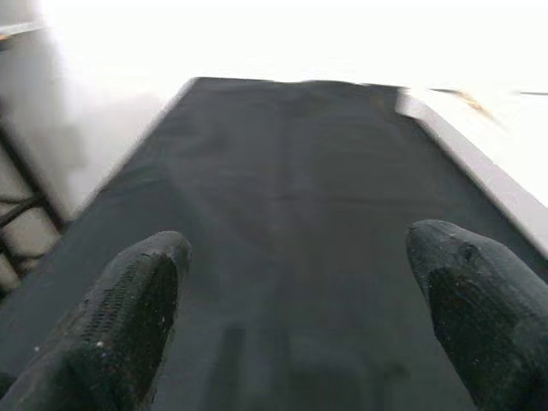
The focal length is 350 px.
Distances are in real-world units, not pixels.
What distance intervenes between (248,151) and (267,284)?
21.8 cm

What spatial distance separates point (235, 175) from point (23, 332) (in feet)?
0.781

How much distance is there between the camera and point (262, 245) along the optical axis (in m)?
0.306

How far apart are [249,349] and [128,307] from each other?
0.178 m

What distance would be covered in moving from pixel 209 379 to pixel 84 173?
31.77 inches

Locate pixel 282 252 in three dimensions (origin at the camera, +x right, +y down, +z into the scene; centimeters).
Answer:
(0.5, 4.0, 30.0)

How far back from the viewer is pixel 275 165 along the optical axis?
1.373 ft

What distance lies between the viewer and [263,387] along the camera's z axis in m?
0.208

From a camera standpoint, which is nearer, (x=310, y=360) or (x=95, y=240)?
(x=310, y=360)

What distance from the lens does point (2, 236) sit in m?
0.843

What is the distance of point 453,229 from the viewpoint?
0.289 feet

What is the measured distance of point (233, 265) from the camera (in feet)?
0.934

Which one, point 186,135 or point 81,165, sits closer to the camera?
point 186,135

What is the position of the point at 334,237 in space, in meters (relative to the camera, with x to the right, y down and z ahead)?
(0.053, 0.030, 0.320)

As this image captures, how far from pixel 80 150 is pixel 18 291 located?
2.267 ft

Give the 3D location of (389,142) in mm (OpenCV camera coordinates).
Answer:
(153, -86, 474)

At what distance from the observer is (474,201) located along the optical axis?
0.366 meters

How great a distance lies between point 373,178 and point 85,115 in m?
0.716

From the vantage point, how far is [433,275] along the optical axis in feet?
0.276

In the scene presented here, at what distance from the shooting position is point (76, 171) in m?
0.861

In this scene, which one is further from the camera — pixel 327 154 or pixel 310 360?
pixel 327 154

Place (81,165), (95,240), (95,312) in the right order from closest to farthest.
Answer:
(95,312) < (95,240) < (81,165)

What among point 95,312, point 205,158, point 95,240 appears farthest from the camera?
point 205,158
